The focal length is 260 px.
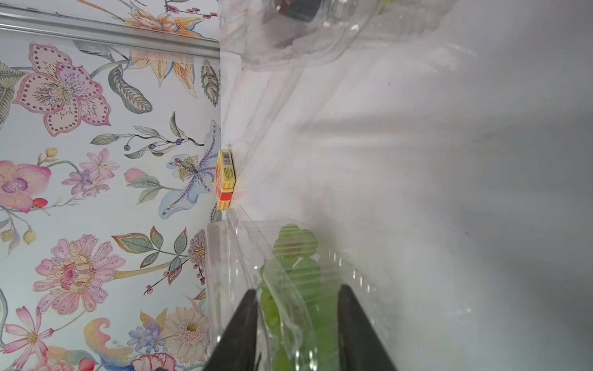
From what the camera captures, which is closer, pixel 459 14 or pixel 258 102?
pixel 459 14

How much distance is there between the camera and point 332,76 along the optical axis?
16.9cm

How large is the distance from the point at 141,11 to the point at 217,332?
51.9cm

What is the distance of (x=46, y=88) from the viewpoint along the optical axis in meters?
0.487

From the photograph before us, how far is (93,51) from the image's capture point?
51.1cm

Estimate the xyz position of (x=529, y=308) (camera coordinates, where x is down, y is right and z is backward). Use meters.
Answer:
(0.035, 0.072, -0.085)

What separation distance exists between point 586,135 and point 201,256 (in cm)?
68.3

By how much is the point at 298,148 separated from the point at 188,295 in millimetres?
572

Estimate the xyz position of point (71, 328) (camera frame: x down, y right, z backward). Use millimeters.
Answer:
(270, -461, -553)

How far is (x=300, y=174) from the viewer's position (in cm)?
22.1

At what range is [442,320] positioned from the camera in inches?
4.45

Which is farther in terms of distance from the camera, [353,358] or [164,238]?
[164,238]

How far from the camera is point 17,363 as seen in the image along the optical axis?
52.3cm

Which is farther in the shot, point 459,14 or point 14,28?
point 14,28

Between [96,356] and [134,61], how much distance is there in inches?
23.39

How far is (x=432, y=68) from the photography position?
0.104 m

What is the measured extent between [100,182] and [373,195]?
606 mm

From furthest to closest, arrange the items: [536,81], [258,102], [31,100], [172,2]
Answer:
1. [31,100]
2. [172,2]
3. [258,102]
4. [536,81]

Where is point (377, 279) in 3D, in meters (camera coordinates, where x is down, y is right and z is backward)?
(0.046, 0.044, -0.146)

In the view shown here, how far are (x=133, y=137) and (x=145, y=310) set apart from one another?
36.4 cm

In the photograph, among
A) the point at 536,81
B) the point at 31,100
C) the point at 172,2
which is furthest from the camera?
the point at 31,100

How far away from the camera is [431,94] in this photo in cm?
10.6

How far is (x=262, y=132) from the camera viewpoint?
1.013 feet
